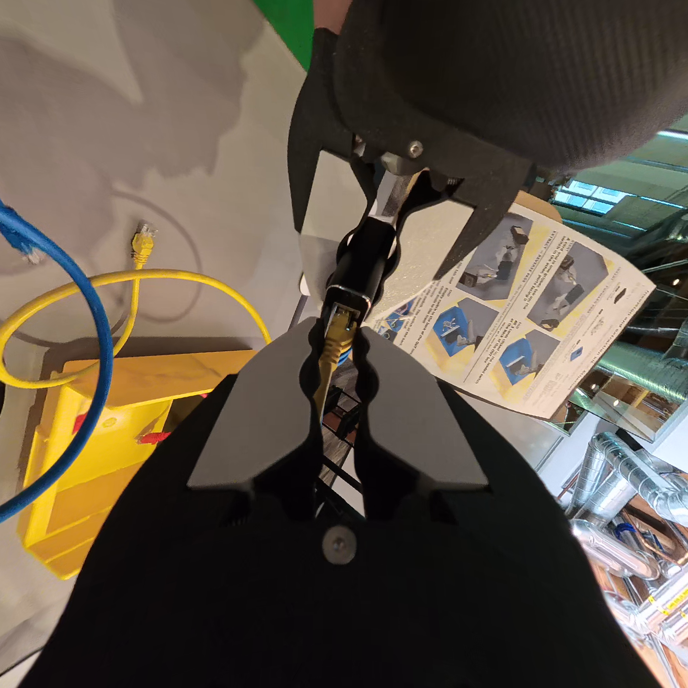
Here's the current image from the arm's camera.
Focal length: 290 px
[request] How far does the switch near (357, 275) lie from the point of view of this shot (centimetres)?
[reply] Around 13.5 cm
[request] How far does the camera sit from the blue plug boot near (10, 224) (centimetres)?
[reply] Around 11.6 cm
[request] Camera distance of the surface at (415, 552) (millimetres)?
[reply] Around 49 mm
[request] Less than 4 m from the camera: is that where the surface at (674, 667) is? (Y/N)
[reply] Y
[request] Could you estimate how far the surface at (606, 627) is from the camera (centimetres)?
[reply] Around 4.4 cm
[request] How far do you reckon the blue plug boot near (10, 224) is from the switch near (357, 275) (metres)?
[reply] Around 0.142 m
